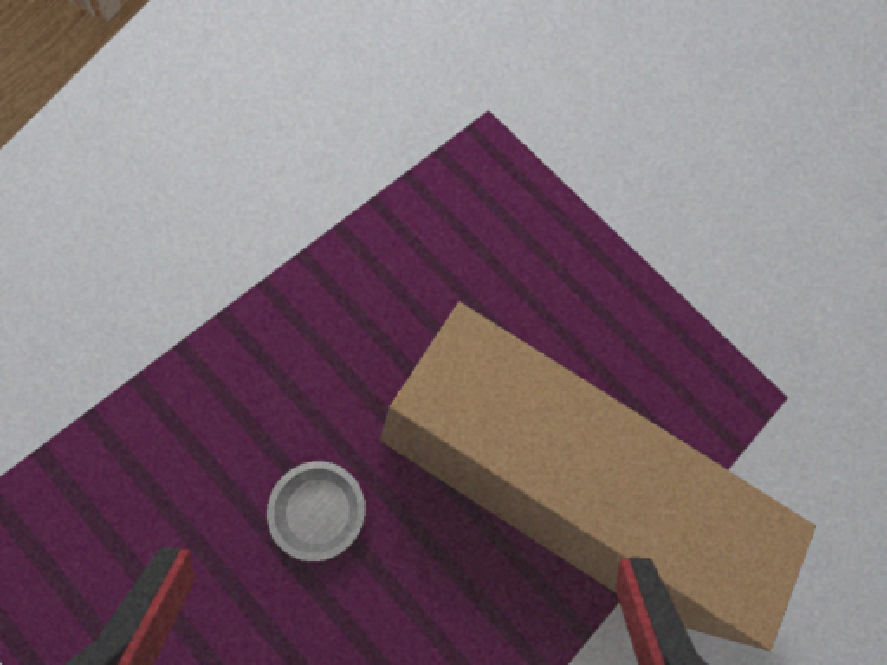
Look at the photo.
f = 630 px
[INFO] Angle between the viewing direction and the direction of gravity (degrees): 20 degrees
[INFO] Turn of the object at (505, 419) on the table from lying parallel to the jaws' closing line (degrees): 30 degrees
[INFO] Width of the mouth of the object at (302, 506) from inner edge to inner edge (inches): 2.2in
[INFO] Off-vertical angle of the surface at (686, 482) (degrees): 90 degrees
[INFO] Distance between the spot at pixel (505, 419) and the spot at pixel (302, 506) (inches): 7.1in
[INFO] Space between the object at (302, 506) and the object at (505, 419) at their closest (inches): 1.4in
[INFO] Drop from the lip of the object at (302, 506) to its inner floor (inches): 0.7in
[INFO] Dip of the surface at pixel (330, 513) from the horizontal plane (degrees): 0 degrees
